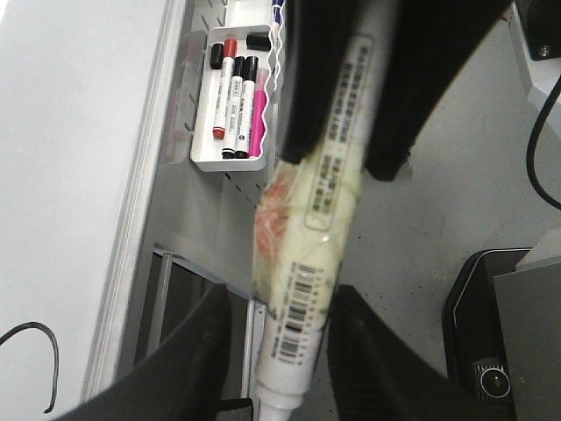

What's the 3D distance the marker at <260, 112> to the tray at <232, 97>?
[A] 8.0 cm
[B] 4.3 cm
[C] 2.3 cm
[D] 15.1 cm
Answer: B
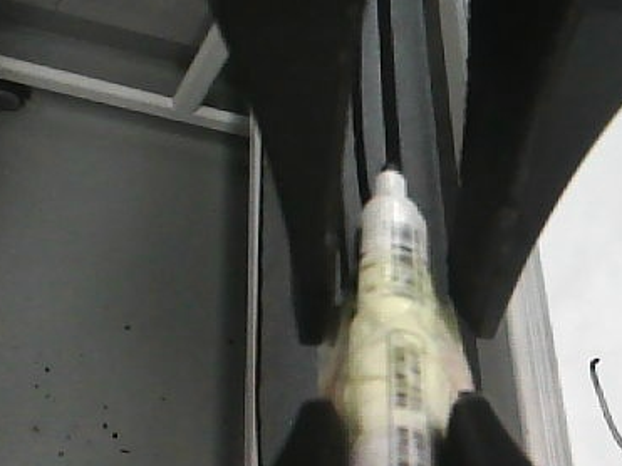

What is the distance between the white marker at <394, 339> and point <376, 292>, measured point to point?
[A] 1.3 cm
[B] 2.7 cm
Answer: A
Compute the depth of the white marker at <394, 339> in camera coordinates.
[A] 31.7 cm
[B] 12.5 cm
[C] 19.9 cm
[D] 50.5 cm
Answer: B
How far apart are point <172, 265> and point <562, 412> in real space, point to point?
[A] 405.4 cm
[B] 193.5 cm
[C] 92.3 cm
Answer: C
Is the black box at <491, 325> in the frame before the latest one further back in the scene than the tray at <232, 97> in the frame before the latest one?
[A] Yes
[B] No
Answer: A
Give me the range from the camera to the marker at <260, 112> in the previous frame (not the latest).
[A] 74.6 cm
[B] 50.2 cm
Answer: B
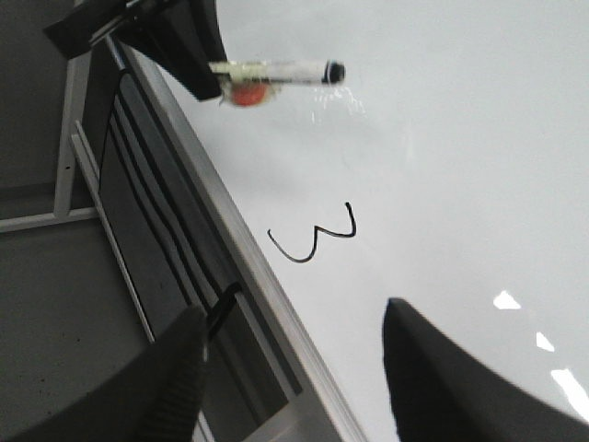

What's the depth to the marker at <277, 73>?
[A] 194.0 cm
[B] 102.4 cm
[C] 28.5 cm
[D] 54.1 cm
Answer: C
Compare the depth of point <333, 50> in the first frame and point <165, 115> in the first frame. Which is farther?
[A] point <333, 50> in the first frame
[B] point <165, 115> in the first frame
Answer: B
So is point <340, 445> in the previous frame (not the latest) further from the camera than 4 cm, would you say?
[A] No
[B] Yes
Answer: B
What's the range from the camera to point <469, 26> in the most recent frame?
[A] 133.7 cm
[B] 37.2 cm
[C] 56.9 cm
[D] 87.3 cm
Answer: B
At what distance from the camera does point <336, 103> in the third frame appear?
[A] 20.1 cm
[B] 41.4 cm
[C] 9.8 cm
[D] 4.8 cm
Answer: B
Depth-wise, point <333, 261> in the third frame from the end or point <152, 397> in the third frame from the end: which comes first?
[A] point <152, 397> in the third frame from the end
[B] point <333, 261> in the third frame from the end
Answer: A
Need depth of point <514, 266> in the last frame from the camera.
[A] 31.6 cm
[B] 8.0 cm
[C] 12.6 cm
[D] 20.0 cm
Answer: A
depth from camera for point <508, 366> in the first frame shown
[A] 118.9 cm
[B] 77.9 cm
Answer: B
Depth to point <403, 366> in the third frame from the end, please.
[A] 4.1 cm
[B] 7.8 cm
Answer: B
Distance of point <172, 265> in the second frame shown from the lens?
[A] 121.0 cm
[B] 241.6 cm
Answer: A
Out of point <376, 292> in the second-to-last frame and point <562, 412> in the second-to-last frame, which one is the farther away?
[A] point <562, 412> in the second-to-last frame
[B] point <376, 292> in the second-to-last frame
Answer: A
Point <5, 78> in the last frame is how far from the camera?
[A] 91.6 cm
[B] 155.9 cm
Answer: A
